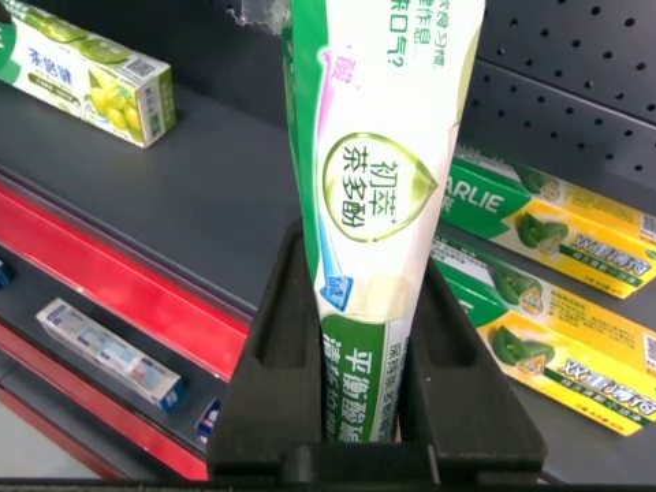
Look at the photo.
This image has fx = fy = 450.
**Question:** What depth does the camera see the surface at (342,375) at?
**Answer:** ~8 centimeters

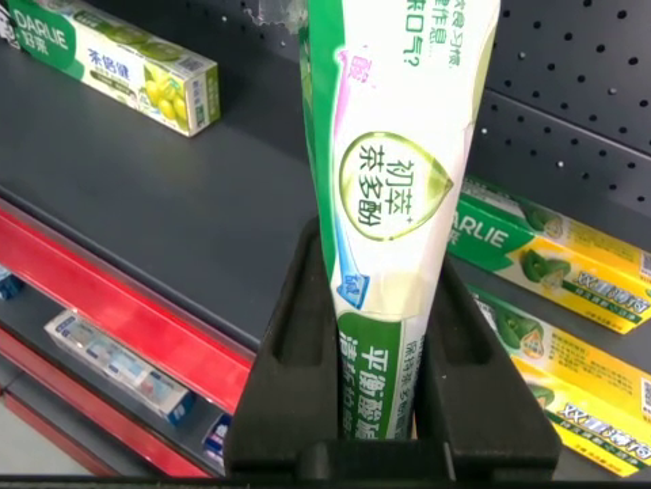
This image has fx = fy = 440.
**Question:** What depth does the camera see the surface at (450,307) at?
**Answer:** ~9 centimeters

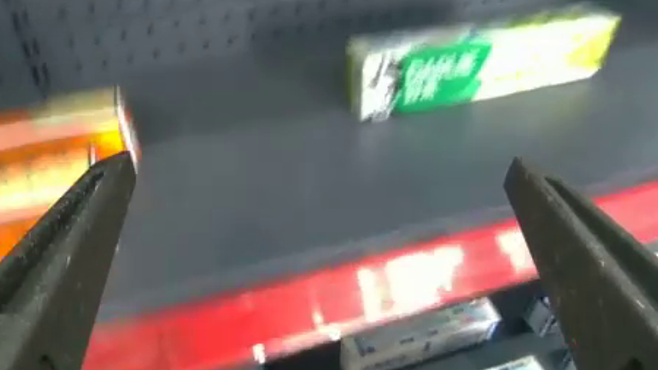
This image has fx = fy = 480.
**Question:** What depth does the camera see the surface at (604,114) at?
**Answer:** ~42 centimeters

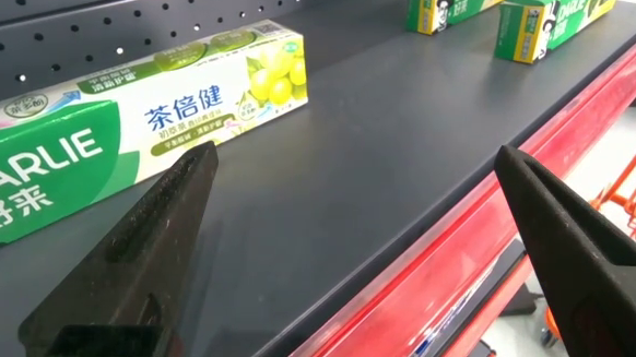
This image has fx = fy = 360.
**Question:** What depth does the camera see the surface at (492,190) at?
**Answer:** ~19 centimeters

